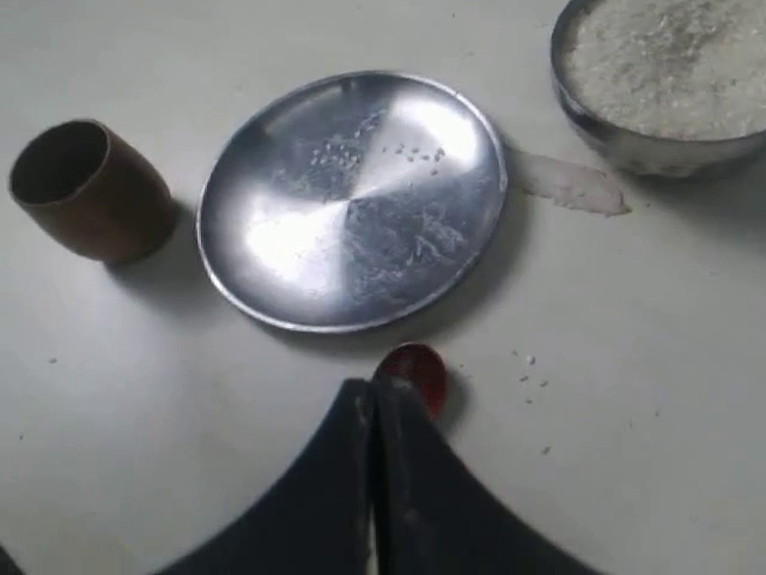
### Is a rightward sweep from the image centre the one that risks meeting the cup?
A. yes
B. no
B

### Should a rope on the cup be pulled leftwards to centre it in the frame?
A. yes
B. no
B

